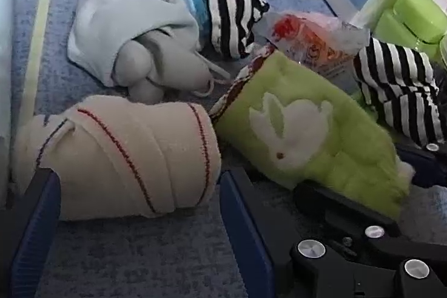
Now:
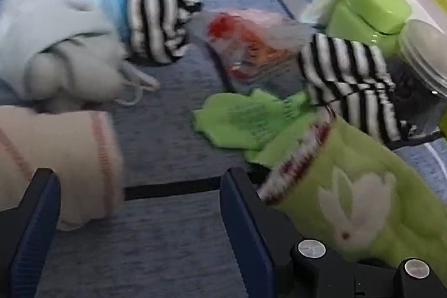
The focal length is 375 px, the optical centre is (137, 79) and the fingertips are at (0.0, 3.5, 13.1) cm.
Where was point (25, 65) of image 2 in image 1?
[114, 52]
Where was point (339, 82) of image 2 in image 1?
[392, 84]
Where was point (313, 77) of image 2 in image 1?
[368, 79]
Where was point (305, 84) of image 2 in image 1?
[361, 84]
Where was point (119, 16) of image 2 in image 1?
[195, 11]
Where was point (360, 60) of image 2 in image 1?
[411, 65]
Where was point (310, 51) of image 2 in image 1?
[366, 54]
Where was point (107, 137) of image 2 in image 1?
[206, 128]
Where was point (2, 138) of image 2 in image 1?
[103, 125]
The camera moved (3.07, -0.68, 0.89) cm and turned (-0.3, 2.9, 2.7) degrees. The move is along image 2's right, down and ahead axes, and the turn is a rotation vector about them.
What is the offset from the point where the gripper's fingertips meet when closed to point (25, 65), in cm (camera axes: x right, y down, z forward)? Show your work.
In image 1: (114, 52)
Lens distortion: small
Corrected for the turn = (114, 52) rotated by (0.3, -2.9, -2.7) degrees = (94, 51)
Disparity in x = 94 − 25 = 69 px
Pixels from centre = 94 − 137 = -43 px
Depth = (focal length × move right − pixels from centre × move ahead) / disparity = (375 × 3.07 − (-43) × 0.89) / 69 = (1151.25 − (-38.27)) / 69 = 1189.52 / 69 = 17.2 cm
Right of the camera ≈ -5.3 cm
Down from the camera ≈ -0.7 cm
Offset = (right, down, depth) − fingertips = (-5.3, -0.7, 17.2) − (0.0, 3.5, 13.1) = (-5.3, -4.2, 4.1) cm
Is that point where the fingertips would close? no
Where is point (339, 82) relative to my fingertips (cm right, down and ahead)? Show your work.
In image 1: (392, 84)
Lens distortion: too large to triangulate
Depth ≈ 17.7 cm
Right of the camera ≈ 10.7 cm
Down from the camera ≈ 0.1 cm
Offset = (right, down, depth) − fingertips = (10.7, 0.1, 17.7) − (0.0, 3.5, 13.1) = (10.7, -3.4, 4.6) cm
Is that point where the fingertips would close? no
